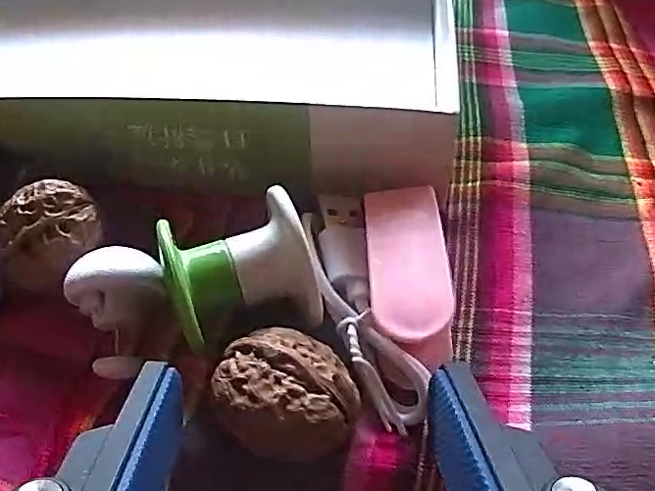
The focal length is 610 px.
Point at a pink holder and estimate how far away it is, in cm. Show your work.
Pixel: (409, 264)
Edges: (369, 285), (450, 275)
Span in the image = √((450 − 369)² + (285 − 275)²) = 82 px
Actual span ≈ 1.8 cm
Depth = focal length × actual span / span in the image = 610 × 1.8 / 82 = 13.4 cm
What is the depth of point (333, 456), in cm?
12.3
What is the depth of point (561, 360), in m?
0.135
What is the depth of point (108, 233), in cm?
16.7
